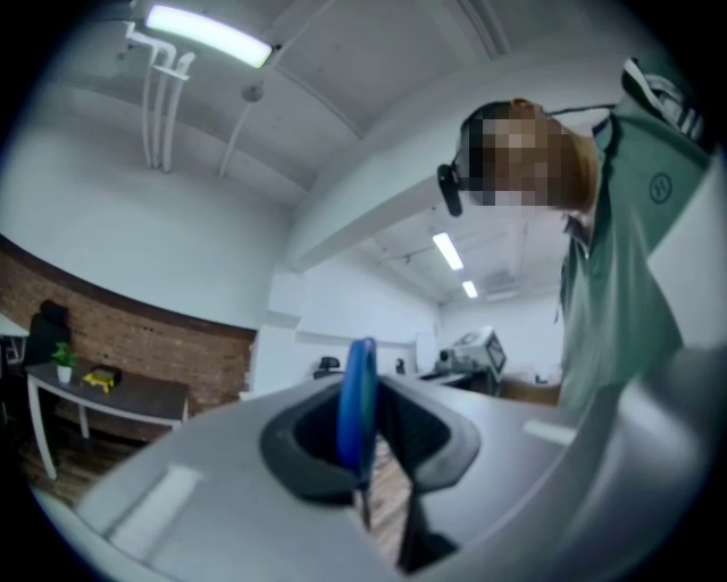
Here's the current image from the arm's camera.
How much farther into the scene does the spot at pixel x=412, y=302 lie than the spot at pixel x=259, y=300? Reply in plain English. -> 8.7 feet farther.
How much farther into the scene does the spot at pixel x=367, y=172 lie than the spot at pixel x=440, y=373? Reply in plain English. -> 2.8 feet farther.
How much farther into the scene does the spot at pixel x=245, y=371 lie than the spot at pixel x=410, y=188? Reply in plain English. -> 2.2 feet farther.
